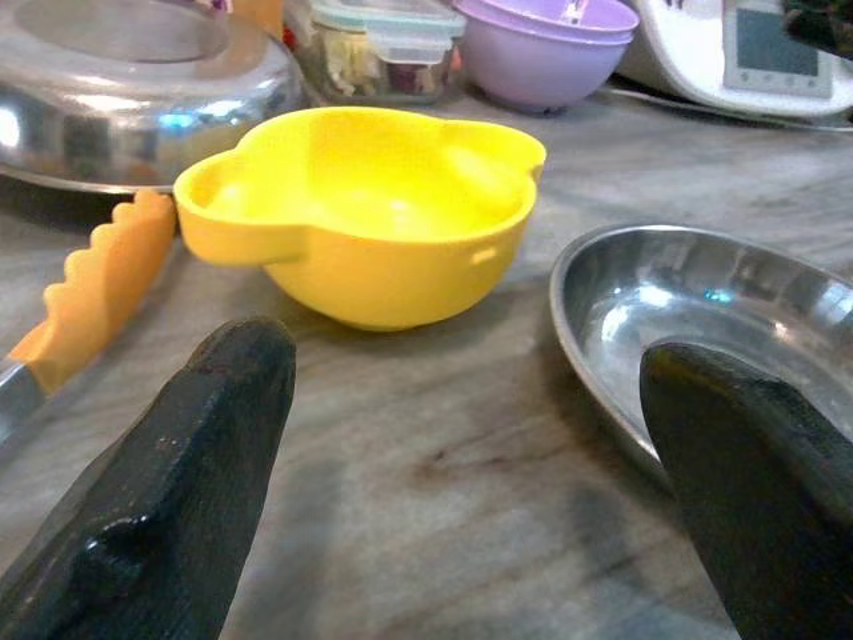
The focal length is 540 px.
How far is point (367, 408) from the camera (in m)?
0.16
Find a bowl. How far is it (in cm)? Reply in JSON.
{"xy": [361, 215], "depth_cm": 23.6}
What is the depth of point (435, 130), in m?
0.24
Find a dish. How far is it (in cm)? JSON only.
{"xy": [707, 307], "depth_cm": 22.2}
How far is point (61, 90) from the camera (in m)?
0.20
